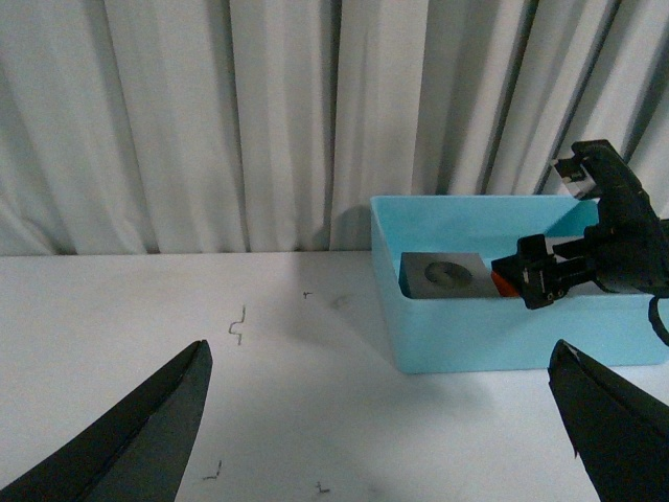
How much is the distance from point [308, 384] to point [338, 297] in cm? Just the number.
Answer:
14.7
Tell me which of point [531, 250] and point [32, 363] is more distant from the lens.
Answer:
point [32, 363]
Give me the depth of point [255, 272]. Give it in cm. Just the number.
Answer:
59.2
Let me know the depth of point [308, 384]. Give it in cm. Just the number.
Answer:
42.2
